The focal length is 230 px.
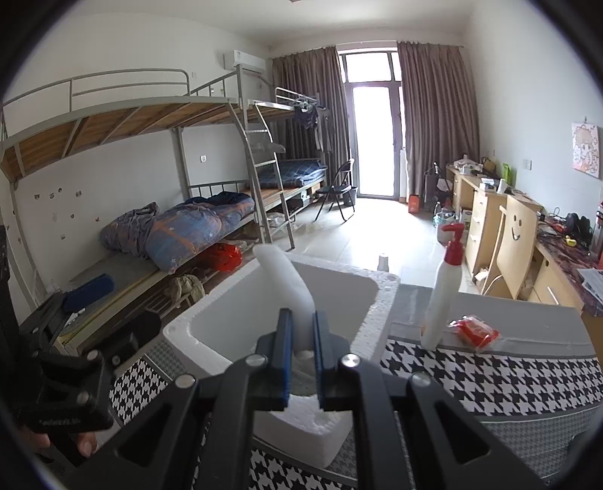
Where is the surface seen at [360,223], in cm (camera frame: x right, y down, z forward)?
(73.1, -41.1, 279.9)

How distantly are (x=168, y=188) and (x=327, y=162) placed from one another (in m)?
2.456

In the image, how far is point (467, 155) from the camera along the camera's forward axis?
7.788 ft

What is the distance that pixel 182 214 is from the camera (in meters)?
1.300

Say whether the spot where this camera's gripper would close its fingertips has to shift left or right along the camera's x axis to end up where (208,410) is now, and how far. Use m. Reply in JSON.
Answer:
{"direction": "left", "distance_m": 0.034}

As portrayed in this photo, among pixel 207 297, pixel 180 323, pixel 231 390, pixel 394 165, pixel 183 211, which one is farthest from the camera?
pixel 394 165

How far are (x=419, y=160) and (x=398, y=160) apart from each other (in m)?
0.377

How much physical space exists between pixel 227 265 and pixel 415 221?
2344mm

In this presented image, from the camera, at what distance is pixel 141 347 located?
0.095 meters

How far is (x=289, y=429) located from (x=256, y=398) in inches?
3.04

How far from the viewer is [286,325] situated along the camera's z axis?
10.2cm

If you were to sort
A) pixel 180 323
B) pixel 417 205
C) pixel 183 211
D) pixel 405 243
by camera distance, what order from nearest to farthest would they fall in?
pixel 180 323, pixel 183 211, pixel 405 243, pixel 417 205

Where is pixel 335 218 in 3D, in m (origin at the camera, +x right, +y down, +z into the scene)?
(0.450, -0.513, 3.023)

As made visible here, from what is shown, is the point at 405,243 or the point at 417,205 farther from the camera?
the point at 417,205

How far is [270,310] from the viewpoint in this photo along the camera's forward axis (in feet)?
0.979

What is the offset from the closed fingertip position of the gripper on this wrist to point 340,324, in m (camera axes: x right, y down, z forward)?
(0.045, 0.044, 0.136)

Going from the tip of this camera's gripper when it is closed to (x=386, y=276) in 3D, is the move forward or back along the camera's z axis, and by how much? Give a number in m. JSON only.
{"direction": "forward", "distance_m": 0.097}

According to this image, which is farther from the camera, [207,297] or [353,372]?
[207,297]

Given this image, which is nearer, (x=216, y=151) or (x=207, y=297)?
(x=207, y=297)

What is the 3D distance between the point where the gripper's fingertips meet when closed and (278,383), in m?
0.059

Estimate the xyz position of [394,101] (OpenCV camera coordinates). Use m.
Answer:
(1.430, -2.408, 2.795)

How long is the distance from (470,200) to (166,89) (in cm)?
353.5

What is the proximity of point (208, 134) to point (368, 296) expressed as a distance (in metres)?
3.006

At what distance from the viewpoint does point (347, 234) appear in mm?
2565

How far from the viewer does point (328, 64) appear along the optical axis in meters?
2.731

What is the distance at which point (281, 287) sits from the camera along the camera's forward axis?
0.141m

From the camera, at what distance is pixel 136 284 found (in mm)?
1089
